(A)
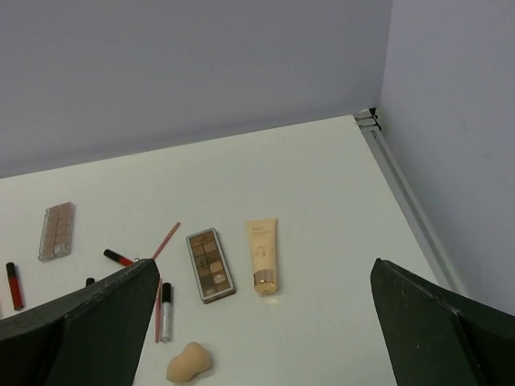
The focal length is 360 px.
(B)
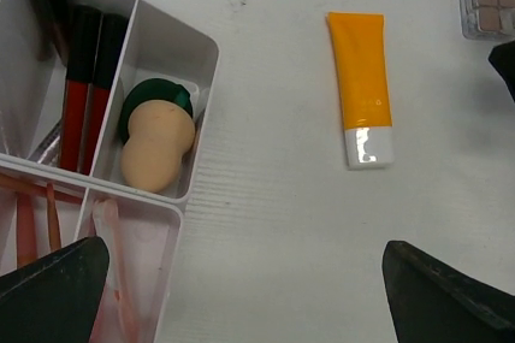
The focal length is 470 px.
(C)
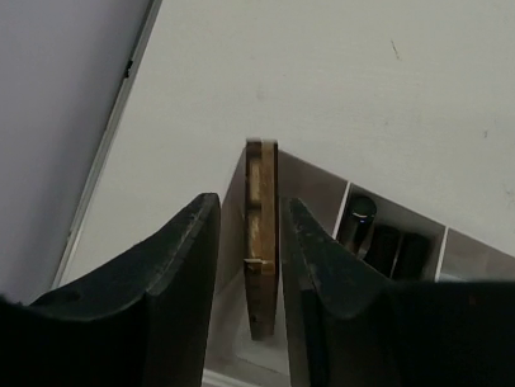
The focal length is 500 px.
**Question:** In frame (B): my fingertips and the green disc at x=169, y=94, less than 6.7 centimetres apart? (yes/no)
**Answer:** no

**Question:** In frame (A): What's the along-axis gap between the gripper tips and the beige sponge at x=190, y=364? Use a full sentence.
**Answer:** In the gripper's forward direction, the gap from the tips to the beige sponge at x=190, y=364 measures 6.8 centimetres.

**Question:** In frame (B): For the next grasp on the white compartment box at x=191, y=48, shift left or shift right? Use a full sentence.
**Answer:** Horizontally, the white compartment box at x=191, y=48 is offset from the gripper to the left.

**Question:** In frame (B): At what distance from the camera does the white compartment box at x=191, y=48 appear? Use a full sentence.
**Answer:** The z-distance from the camera to the white compartment box at x=191, y=48 is 26.7 centimetres.

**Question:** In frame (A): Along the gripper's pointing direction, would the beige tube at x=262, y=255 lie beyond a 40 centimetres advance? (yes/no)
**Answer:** no

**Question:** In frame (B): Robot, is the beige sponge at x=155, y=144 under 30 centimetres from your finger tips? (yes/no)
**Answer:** yes

